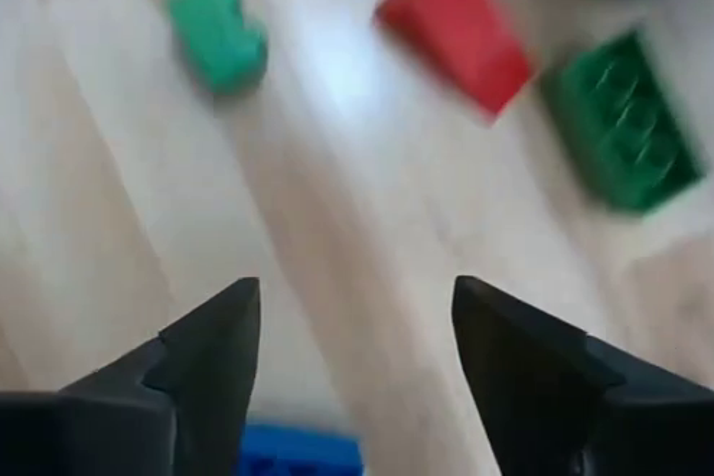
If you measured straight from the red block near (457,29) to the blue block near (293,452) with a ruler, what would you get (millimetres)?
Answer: ~161 millimetres
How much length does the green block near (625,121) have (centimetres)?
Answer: ~6 centimetres
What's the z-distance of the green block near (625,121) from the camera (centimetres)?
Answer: ~17 centimetres
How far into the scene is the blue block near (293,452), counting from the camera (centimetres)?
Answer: ~16 centimetres
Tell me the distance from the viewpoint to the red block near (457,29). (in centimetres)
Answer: ~16 centimetres
